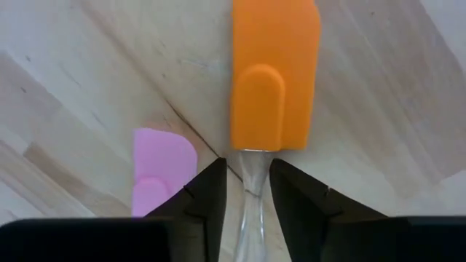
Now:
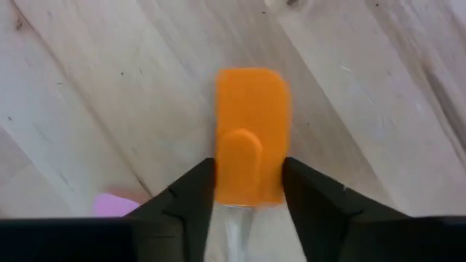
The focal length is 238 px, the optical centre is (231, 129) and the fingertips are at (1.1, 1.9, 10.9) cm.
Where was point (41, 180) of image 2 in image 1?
[78, 121]
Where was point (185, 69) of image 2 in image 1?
out of view
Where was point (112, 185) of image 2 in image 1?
[147, 118]
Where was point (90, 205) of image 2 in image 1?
[129, 142]
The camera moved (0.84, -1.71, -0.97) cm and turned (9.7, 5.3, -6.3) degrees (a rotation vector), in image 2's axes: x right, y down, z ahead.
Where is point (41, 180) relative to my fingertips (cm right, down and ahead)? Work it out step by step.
Same point in image 1: (78, 121)
Lens distortion: small
Corrected for the turn = (78, 121) rotated by (-9.7, -5.3, 6.3) degrees = (44, 143)
Parallax in y = 143 - 180 = -37 px
Pixels from centre = 143 - 129 = 14 px
Depth = (focal length · move down - pixels from centre · move ahead) / parallax = (238 · (-1.71) - 14 · (-0.97)) / (-37) = (-406.98 - (-13.58)) / (-37) = -393.4 / (-37) = 10.6 cm
Right of the camera = (x - centre x) · depth / focal length = (41 - 231) · 10.6 / 238 = -8.5 cm
Down from the camera = (y - centre y) · depth / focal length = (180 - 129) · 10.6 / 238 = 2.3 cm
Offset = (right, down, depth) - fingertips = (-8.5, 2.3, 10.6) - (1.1, 1.9, 10.9) = (-9.6, 0.4, -0.3) cm
Between the fingers? no
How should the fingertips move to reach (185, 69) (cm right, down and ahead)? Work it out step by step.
Same point in image 1: out of view, so can't triangulate
Depth by eye ≈ 9.2 cm
Right of the camera = (x - centre x) · depth / focal length = (185 - 231) · 9.2 / 238 = -1.8 cm
Down from the camera = (y - centre y) · depth / focal length = (69 - 129) · 9.2 / 238 = -2.3 cm
Offset = (right, down, depth) - fingertips = (-1.8, -2.3, 9.2) - (1.1, 1.9, 10.9) = (-2.9, -4.2, -1.7) cm
Between the fingers? no
